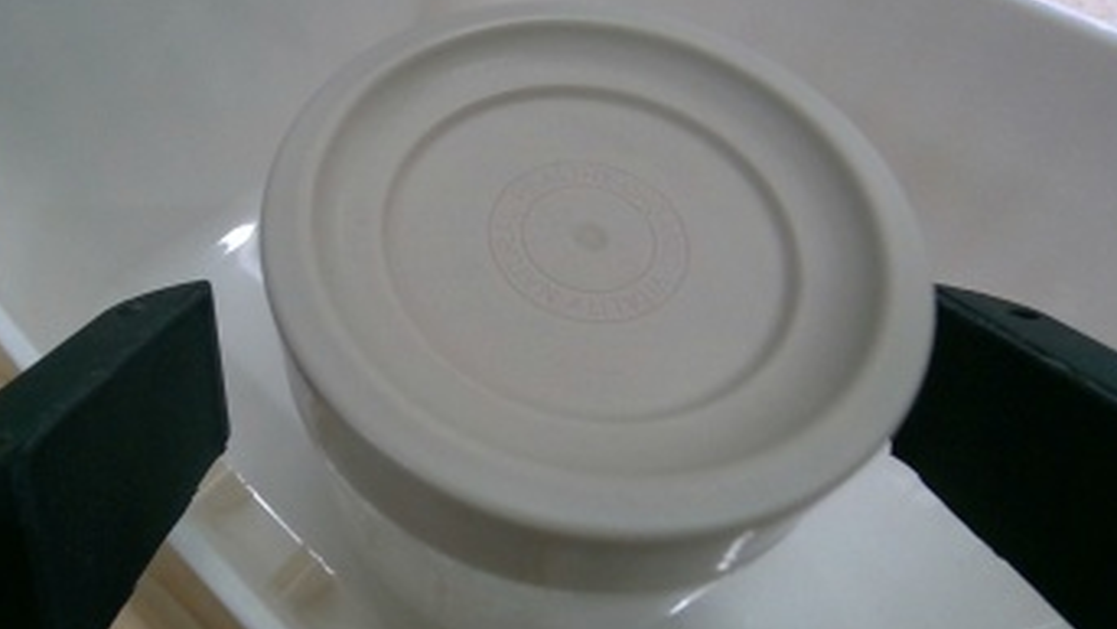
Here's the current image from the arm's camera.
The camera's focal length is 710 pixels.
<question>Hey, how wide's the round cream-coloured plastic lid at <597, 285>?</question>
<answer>Roughly 7.5 centimetres.</answer>
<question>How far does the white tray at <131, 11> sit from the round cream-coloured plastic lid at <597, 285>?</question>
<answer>I'd say 11.0 centimetres.</answer>
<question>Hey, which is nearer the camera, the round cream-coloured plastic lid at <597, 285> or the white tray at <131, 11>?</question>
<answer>Should be the round cream-coloured plastic lid.</answer>
